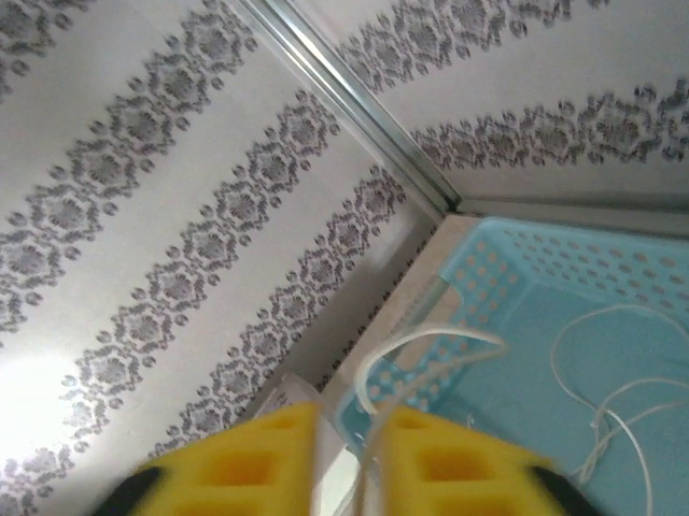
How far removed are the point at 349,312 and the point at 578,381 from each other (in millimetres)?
330

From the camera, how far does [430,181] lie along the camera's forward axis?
57.2cm

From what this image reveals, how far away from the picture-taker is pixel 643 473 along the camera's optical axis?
0.238 metres

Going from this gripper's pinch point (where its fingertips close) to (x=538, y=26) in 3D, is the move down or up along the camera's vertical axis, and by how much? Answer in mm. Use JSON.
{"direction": "up", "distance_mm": 199}

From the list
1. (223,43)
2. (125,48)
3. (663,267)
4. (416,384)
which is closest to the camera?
(663,267)

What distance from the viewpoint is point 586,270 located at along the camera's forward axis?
299 mm

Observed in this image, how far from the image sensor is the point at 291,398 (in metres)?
0.478

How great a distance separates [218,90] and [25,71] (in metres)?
0.176

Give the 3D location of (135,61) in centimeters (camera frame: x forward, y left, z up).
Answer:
(42.9, 21.5, 20.6)

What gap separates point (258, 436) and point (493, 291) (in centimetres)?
32.5

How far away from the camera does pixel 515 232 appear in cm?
32.7

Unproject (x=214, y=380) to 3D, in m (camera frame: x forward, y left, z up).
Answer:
(0.526, 0.162, -0.147)

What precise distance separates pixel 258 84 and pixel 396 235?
26.4 centimetres

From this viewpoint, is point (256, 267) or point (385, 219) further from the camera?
point (385, 219)

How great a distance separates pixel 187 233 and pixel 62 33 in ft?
0.730

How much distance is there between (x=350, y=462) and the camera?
14.74 inches

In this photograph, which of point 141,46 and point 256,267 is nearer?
point 141,46

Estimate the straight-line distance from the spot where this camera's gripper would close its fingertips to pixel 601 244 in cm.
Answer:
23.5

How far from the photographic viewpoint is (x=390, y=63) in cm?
43.5

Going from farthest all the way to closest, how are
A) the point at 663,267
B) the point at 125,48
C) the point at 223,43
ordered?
the point at 223,43 → the point at 125,48 → the point at 663,267

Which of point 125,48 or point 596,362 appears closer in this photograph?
point 596,362

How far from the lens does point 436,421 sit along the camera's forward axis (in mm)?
79

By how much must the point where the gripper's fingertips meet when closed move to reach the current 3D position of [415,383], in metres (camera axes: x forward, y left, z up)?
(0.256, -0.057, -0.064)

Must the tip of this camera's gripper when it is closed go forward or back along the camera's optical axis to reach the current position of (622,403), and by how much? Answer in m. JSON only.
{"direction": "forward", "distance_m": 0.172}

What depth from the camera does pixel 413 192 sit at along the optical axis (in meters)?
0.582

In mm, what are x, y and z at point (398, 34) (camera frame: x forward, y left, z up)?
(389, -50, 211)

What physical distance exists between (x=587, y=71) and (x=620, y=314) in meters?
0.173
